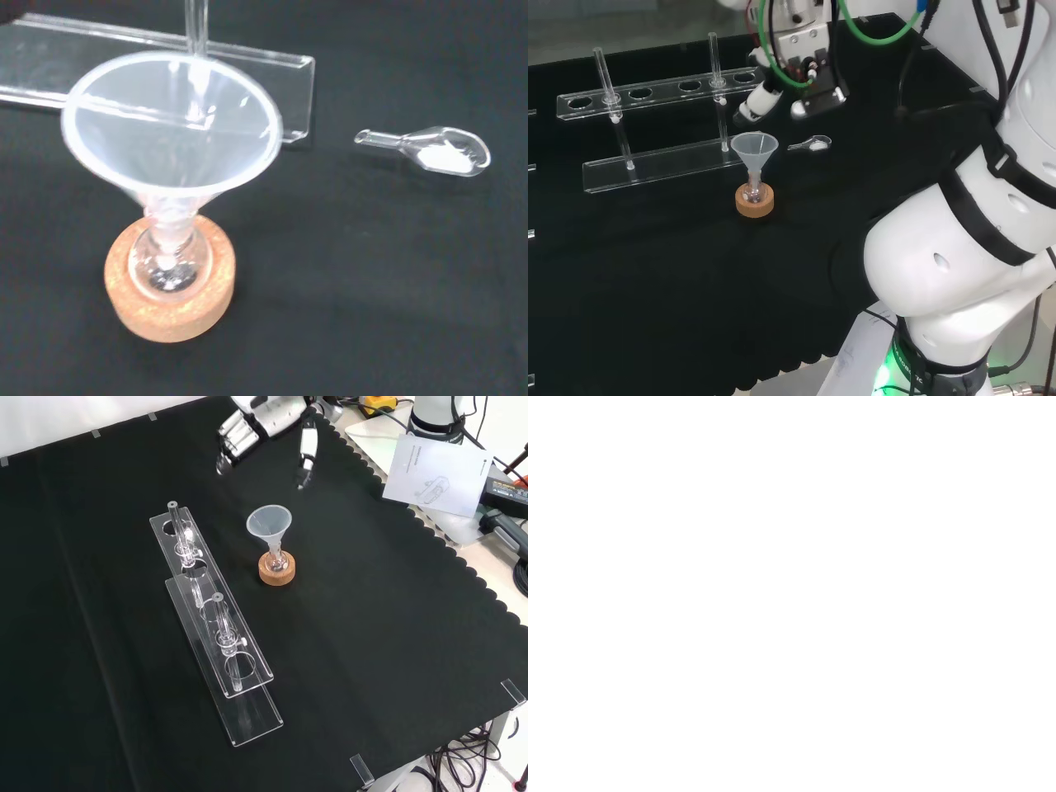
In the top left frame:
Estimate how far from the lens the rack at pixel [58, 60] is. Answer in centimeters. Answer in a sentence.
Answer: It's roughly 44.7 cm from the lens.
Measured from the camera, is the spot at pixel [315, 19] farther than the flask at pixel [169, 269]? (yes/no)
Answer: yes
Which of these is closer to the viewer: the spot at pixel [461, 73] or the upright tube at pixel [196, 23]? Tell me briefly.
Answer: Looks like the upright tube at pixel [196, 23].
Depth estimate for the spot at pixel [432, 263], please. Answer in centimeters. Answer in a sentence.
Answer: Its depth is about 36.4 cm.
